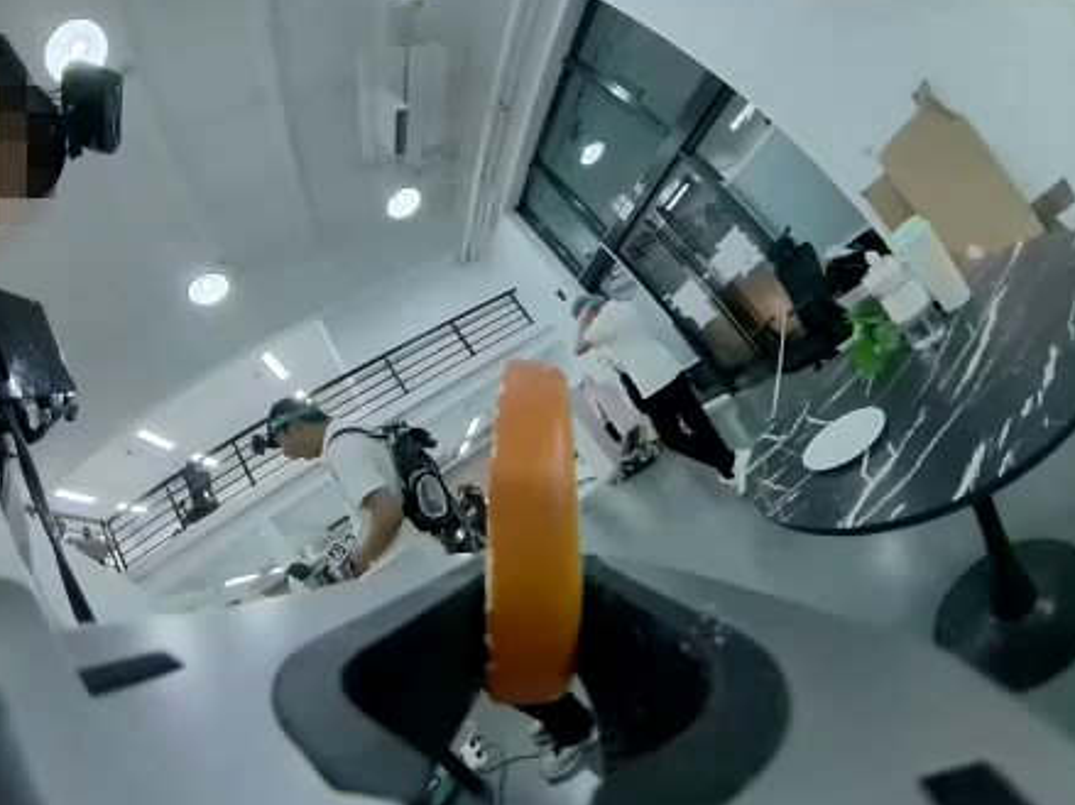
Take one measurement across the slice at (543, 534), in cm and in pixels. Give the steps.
Physical span ≈ 2.2 cm
Edge pixels: (488, 534), (579, 534)
Span in the image = 579 − 488 = 91 px
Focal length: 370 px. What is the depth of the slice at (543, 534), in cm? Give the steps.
Distance = focal length × physical span / span in the image = 370 × 2.2 / 91 = 8.9 cm
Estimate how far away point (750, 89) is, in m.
2.35
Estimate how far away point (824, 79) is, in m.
1.89
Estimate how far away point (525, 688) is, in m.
0.08
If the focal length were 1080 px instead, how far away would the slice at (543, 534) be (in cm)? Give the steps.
Distance = focal length × physical span / span in the image = 1080 × 2.2 / 91 = 26.1 cm
